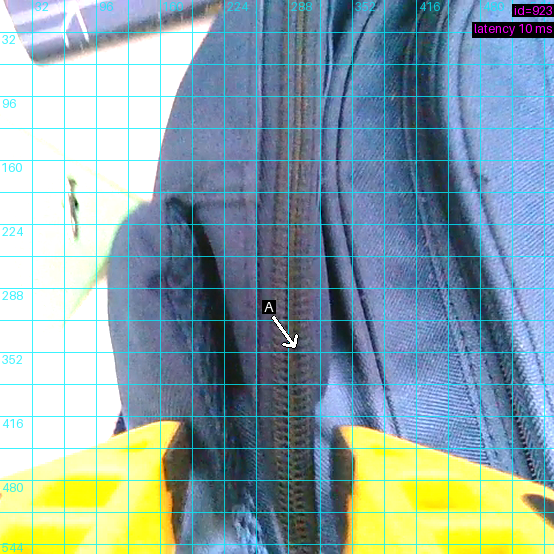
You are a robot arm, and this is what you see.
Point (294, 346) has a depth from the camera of 88 mm.
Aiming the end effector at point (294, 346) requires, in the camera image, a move up.
